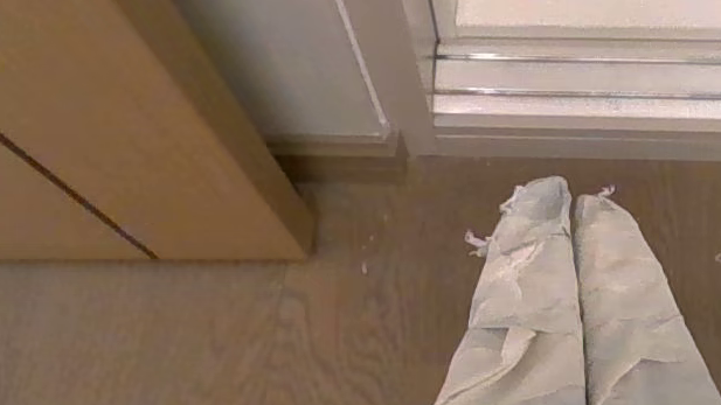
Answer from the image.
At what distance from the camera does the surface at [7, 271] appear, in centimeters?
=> 87.2 cm
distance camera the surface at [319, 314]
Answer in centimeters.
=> 78.2 cm
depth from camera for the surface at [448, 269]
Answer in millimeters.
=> 774 mm
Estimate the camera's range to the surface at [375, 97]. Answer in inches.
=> 28.8 in
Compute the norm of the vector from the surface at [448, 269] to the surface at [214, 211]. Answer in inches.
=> 9.4 in
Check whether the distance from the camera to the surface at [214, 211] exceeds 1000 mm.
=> no
